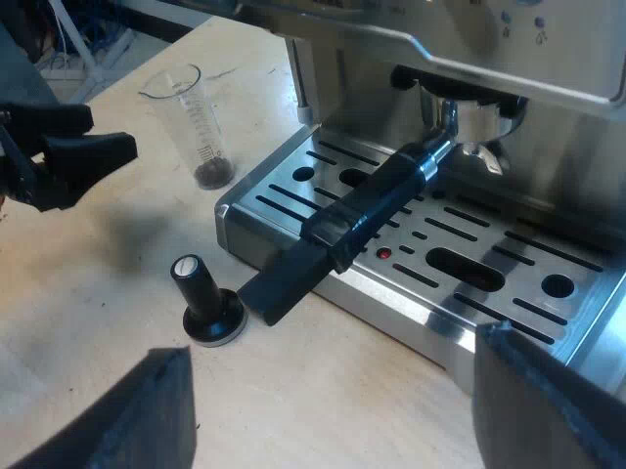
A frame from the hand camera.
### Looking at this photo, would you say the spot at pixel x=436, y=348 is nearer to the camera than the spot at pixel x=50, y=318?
yes

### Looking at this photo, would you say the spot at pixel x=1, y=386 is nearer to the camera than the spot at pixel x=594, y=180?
no

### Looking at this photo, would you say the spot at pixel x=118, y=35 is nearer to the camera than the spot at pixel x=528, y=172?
no

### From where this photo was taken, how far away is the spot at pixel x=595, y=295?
368 mm

